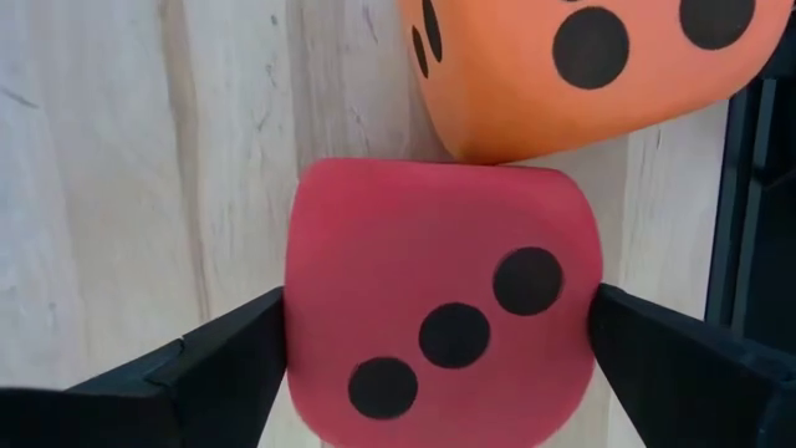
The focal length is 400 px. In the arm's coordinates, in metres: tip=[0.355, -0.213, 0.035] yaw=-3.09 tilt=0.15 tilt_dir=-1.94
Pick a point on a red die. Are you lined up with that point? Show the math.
Red die: at (434, 299)
Going straight down, the gripper lands at: (438, 298)
Gap right in the image: about -0.003 m
Gap up in the image: about 0.005 m
Image right, in the arm's axes = (cos(yaw), sin(yaw)) = (cos(-3.09), sin(-3.09)) = (-0.999, -0.052)
Image up, in the arm's axes = (-sin(yaw), cos(yaw)) = (0.052, -0.999)
Move = gap right * image right + gap up * image up = -0.003 * (-0.999, -0.052) + 0.005 * (0.052, -0.999) = (0.003, -0.005) m
Goal = tip + move = (0.355, -0.213) + (0.003, -0.005) = (0.358, -0.218) m
Distance to move = sqrt(0.003^2 + (-0.005)^2) = 0.006 m
Lined up (within 0.02 m)? 0.006 < 0.02, so yes
